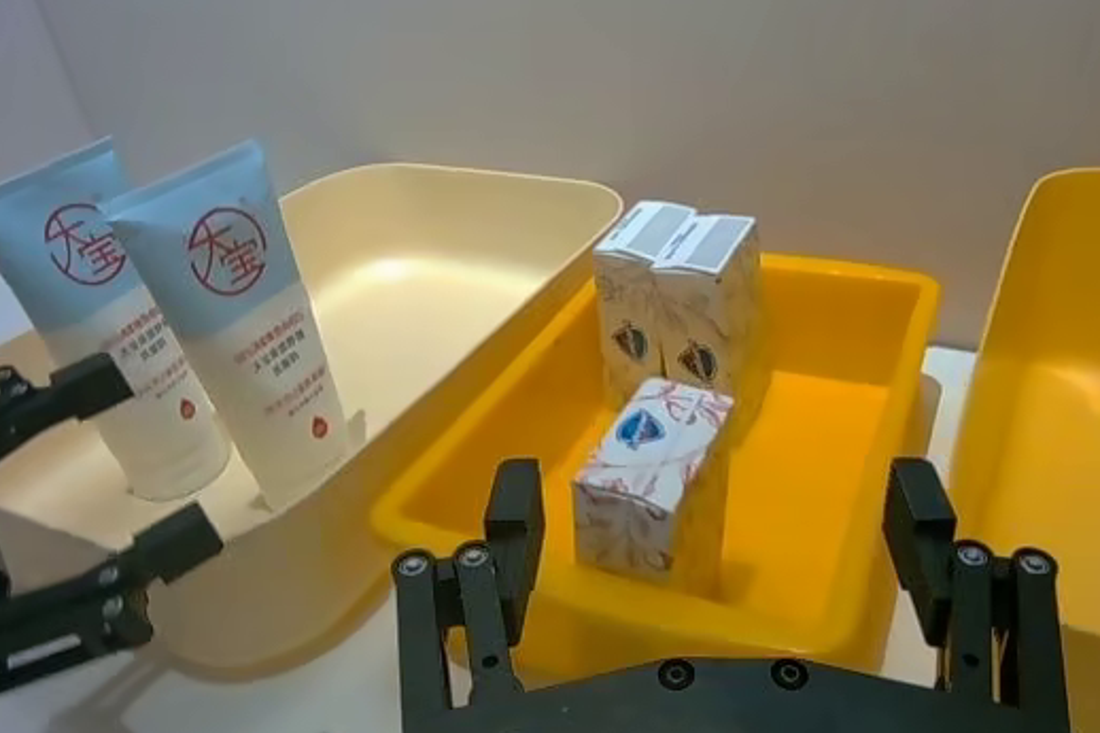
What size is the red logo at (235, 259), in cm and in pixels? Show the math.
True size: about 3.5 cm
Edges: (198, 222), (256, 281)
Size in the image = sqrt((256 - 198)^2 + (281 - 222)^2) = 83 px
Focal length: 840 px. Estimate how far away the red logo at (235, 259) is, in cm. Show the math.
Distance from the camera = focal length * true size / size in the image = 840 * 3.5 / 83 = 35.4 cm
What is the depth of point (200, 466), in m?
0.435
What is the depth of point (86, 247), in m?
0.376
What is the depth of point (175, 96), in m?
0.694
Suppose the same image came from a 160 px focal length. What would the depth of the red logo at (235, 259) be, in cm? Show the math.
Distance from the camera = focal length * true size / size in the image = 160 * 3.5 / 83 = 6.7 cm
